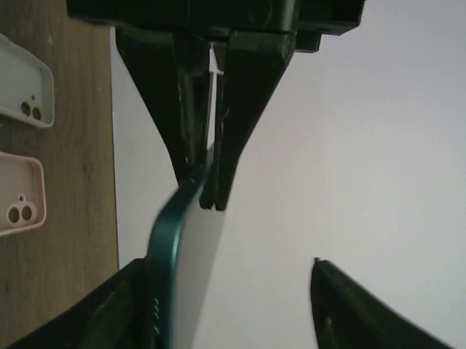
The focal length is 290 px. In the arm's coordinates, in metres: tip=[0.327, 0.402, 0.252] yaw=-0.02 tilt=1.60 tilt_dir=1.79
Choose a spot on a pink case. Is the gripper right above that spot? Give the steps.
Pink case: at (23, 212)
Where the gripper would land: left of the picture
Error right in the picture ≈ 0.021 m
Error up in the picture ≈ 0.199 m
Picture right, in the arm's axes = (cos(yaw), sin(yaw)) = (cos(-0.02), sin(-0.02)) = (1.000, -0.020)
Picture up, in the arm's axes = (-sin(yaw), cos(yaw)) = (0.020, 1.000)
Move = error right × picture right + error up × picture up = 0.021 × (1.000, -0.020) + 0.199 × (0.020, 1.000) = (0.025, 0.199) m
New position = tip + move = (0.327, 0.402) + (0.025, 0.199) = (0.352, 0.601) m
Length of the move = √(0.025² + 0.199²) = 0.201 m
Lined up (within 0.02 m)? 0.201 ≥ 0.02, so no
